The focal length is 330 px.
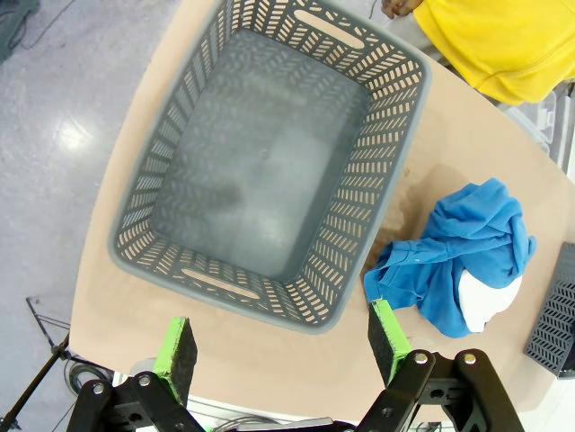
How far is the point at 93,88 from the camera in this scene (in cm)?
107.9

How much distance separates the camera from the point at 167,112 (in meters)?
0.263

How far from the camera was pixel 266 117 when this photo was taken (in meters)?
0.381

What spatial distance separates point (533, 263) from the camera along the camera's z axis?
0.530 m

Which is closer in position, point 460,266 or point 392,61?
point 392,61

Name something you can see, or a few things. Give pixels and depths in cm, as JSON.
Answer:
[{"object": "white garment", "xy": [490, 301], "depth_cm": 38.3}, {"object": "bright blue garment", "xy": [467, 256], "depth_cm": 36.6}]

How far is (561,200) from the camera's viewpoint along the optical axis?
534 millimetres

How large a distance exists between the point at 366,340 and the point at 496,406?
41.4 centimetres

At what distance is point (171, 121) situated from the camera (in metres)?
0.292

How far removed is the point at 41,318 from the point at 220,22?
58.57 inches

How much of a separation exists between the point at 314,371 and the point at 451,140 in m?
0.405

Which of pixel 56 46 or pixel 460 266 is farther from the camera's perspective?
pixel 56 46

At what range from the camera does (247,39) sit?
0.362 metres

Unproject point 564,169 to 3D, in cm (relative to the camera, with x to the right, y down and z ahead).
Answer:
(194.3, -34.0, 165.0)

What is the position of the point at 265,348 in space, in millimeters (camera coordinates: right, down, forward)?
(-29, 179, 423)

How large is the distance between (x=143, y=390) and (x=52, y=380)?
171.3 centimetres

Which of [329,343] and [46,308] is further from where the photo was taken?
[46,308]

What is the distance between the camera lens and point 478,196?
1.141 ft
